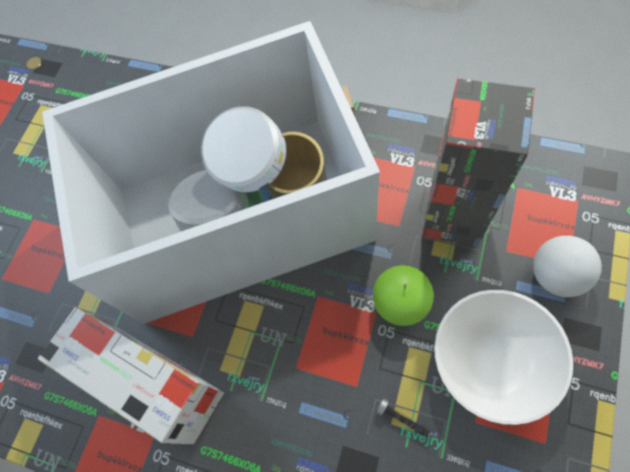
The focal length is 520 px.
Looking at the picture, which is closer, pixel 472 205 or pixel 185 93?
pixel 472 205

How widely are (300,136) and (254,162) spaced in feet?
0.24

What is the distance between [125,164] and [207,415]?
323mm

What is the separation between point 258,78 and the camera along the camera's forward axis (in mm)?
594

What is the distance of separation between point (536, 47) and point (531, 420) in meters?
1.69

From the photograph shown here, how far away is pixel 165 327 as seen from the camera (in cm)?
61.8

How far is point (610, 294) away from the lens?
586 millimetres

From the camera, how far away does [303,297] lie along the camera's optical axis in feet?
2.02

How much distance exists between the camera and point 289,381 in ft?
1.91

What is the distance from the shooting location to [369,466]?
54.0 cm

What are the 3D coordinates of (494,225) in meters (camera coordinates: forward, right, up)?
(0.630, 0.218, 0.013)

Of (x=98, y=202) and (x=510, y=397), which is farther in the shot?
(x=98, y=202)

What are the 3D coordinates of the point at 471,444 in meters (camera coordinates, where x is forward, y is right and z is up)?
(0.540, 0.162, -0.217)

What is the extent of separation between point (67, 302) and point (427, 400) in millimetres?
448

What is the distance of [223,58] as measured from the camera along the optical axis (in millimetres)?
550

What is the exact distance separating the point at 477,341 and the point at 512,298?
63 millimetres

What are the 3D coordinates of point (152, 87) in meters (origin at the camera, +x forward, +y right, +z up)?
(0.553, -0.174, 0.159)

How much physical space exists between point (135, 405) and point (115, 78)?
0.51m

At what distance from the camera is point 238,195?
1.833 feet

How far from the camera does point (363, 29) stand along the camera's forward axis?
1948 mm
